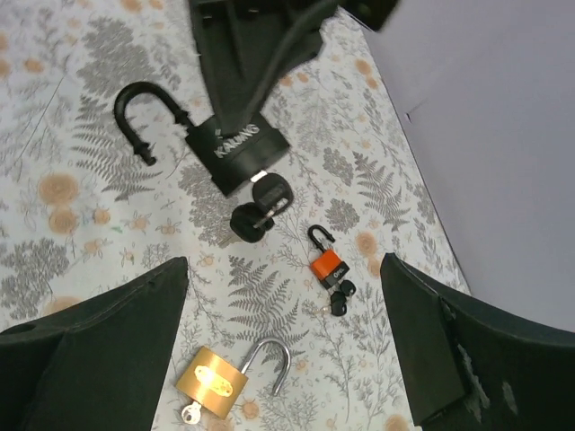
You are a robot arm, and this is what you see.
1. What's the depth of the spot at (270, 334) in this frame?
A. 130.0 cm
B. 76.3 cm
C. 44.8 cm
C
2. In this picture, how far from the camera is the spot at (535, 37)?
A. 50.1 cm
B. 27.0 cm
A
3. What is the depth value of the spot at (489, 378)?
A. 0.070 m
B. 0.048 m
A
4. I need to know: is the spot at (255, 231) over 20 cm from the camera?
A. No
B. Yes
B
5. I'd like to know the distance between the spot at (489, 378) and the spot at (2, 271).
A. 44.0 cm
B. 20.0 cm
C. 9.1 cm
A
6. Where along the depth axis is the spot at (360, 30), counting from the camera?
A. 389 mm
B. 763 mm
B
